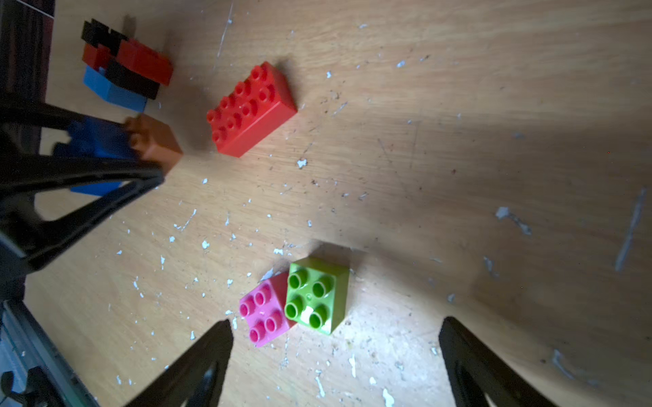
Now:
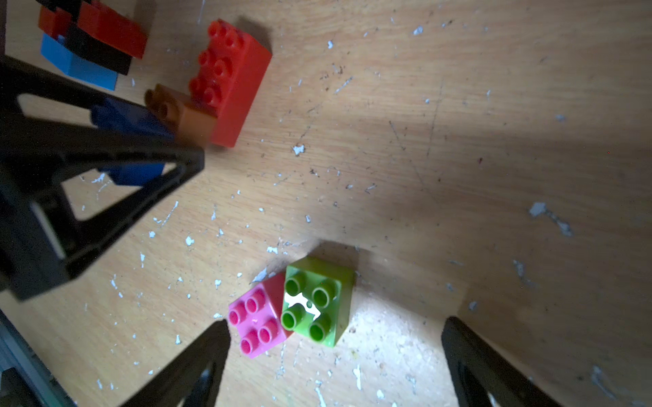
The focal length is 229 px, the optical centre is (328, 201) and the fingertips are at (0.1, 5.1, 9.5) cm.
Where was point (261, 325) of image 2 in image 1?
[267, 316]
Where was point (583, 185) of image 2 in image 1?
[539, 191]
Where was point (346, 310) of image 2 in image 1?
[342, 304]
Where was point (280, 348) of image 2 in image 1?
[284, 340]
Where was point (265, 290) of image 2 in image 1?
[271, 285]
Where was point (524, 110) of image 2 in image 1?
[488, 129]
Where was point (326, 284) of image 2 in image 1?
[324, 279]
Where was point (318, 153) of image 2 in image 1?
[318, 166]
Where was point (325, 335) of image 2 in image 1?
[322, 323]
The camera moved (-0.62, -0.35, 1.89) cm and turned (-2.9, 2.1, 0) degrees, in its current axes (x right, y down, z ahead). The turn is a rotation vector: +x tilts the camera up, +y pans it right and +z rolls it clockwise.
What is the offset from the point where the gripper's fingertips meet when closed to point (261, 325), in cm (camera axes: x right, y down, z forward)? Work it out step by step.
In image 1: (267, 316)
Lens distortion: small
With the camera's turn undone = (267, 316) rotated by (2.9, -2.1, 0) degrees = (259, 303)
Shift in y = 303 - 325 = -22 px
Pixels from centre = 303 - 201 = 102 px
Depth = (focal length * move down - pixels from centre * move ahead) / shift = (229 * (-0.35) - 102 * 1.89) / (-22) = (-80.15 - 192.78) / (-22) = -272.93 / (-22) = 12.4 cm
Right of the camera ~ -3.6 cm
Down from the camera ~ 6.3 cm
Offset = (right, down, depth) - fingertips = (-3.6, 6.3, 12.4) - (0.1, 5.1, 9.5) = (-3.7, 1.2, 2.9) cm
Would the fingertips close on that exact spot? no
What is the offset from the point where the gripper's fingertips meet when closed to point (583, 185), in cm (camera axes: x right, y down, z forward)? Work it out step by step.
In image 1: (539, 191)
Lens distortion: small
With the camera's turn undone = (539, 191) rotated by (2.9, -2.1, 0) degrees = (525, 180)
Shift in x = 525 - 583 = -58 px
Pixels from centre = 525 - 328 = 197 px
Depth = (focal length * move right - pixels from centre * move ahead) / shift = (229 * (-0.62) - 197 * 1.89) / (-58) = (-141.98 - 372.33) / (-58) = -514.31 / (-58) = 8.9 cm
Right of the camera = (x - centre x) * depth / focal length = (583 - 328) * 8.9 / 229 = 9.9 cm
Down from the camera = (y - centre y) * depth / focal length = (185 - 201) * 8.9 / 229 = -0.6 cm
Offset = (right, down, depth) - fingertips = (9.9, -0.6, 8.9) - (0.1, 5.1, 9.5) = (9.8, -5.7, -0.6) cm
Would the fingertips close on that exact spot? no
